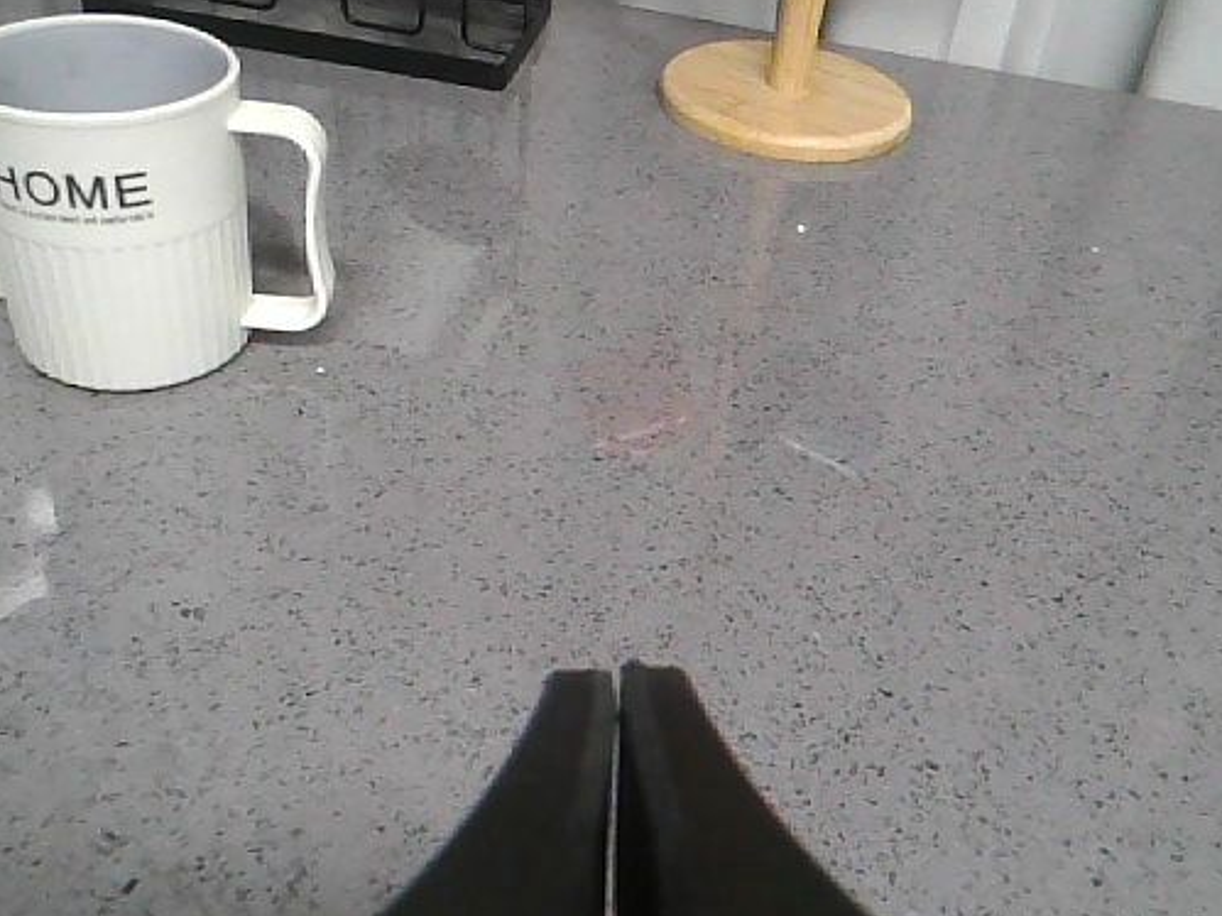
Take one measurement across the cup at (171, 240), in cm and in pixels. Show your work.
Physical size ≈ 12.3 cm
Edge pixels: (107, 14), (208, 370)
Apparent size = √((208 − 107)² + (370 − 14)²) = 370 px
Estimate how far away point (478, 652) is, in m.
0.32
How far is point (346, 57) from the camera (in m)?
0.64
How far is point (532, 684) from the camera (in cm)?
31.6
